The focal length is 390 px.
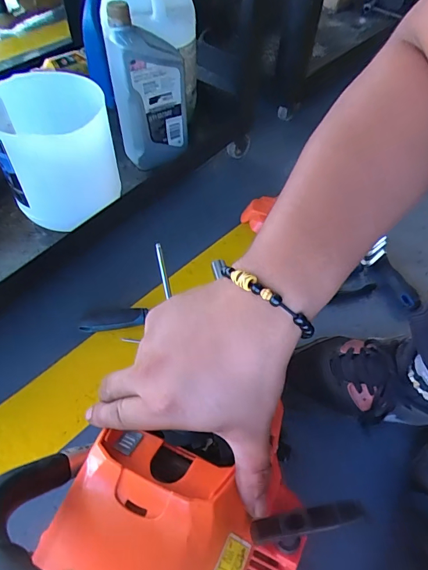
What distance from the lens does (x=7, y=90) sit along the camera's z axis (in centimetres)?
55.6

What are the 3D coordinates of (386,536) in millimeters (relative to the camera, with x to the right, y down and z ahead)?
(197, 288, 425)

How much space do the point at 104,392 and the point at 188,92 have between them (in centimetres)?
63.2

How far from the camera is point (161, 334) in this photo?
0.794 ft

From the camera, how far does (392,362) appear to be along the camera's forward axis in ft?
1.515

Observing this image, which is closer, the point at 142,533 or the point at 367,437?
the point at 142,533

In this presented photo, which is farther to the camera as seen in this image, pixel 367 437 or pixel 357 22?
pixel 357 22

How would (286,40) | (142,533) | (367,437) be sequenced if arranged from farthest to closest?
(286,40), (367,437), (142,533)

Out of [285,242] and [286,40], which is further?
[286,40]

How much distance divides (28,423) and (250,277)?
0.396 meters

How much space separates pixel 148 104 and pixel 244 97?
261mm

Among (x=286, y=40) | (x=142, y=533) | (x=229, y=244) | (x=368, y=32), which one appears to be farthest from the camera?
(x=368, y=32)

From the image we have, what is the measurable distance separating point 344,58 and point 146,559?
3.409 feet

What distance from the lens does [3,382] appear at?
51.2cm

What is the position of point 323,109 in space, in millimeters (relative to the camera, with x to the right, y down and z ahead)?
(261, -416, 992)

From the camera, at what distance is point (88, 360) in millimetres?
544

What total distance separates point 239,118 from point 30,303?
0.536 metres

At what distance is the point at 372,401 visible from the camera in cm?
46.5

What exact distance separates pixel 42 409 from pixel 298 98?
82.6 centimetres

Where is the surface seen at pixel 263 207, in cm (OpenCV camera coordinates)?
(8.6, -13.3, 70.8)

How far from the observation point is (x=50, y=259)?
1.702 ft

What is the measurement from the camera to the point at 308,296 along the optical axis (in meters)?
0.235

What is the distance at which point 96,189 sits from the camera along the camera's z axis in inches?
22.62
